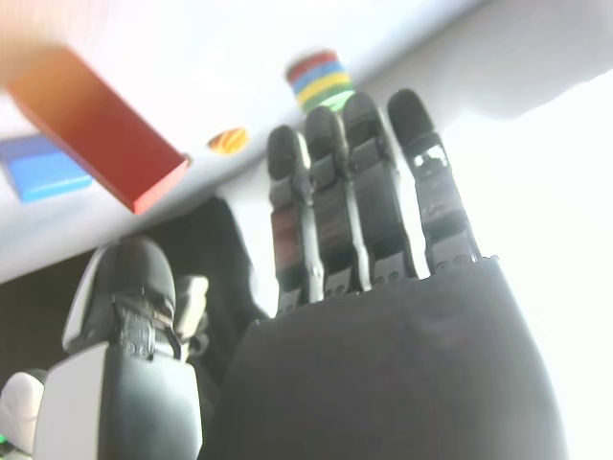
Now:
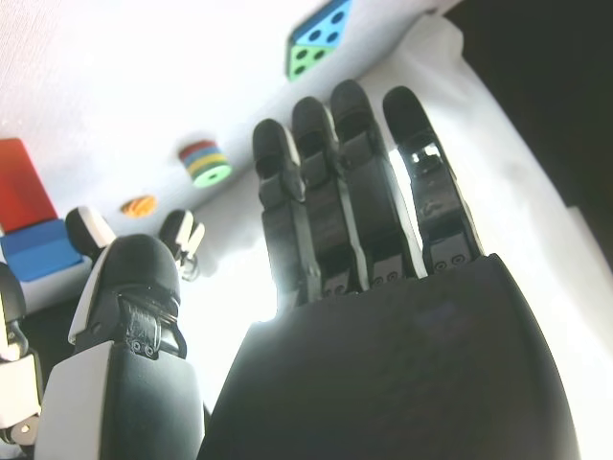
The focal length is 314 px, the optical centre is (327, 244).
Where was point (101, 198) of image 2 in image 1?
[188, 133]
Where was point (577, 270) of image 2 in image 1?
out of view
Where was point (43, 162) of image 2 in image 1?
[115, 87]
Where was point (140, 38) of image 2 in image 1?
out of view
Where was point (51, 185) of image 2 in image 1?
hidden
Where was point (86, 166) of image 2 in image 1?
[172, 91]
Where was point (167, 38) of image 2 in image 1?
out of view
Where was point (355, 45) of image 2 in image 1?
out of view
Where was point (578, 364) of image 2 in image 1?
out of view
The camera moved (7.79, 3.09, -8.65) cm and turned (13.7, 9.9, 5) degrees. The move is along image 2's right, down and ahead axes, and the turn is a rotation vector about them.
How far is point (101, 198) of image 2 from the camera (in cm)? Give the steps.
Same point in image 1: (188, 133)
Lens distortion: small
Corrected for the turn = (188, 133) rotated by (-13.7, -9.9, -5) degrees = (120, 221)
Shift in y = 221 − 198 = 23 px
Pixels from centre = 221 − 244 = -23 px
Depth = (focal length × move down − pixels from centre × move ahead) ÷ shift = (314 × 3.09 − (-23) × (-8.65)) ÷ 23 = (970.26 − 198.95) ÷ 23 = 771.31 ÷ 23 = 33.5 cm
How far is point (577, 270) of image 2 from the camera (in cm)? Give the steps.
Same point in image 1: out of view, so can't triangulate
Depth by eye ≈ 34.4 cm
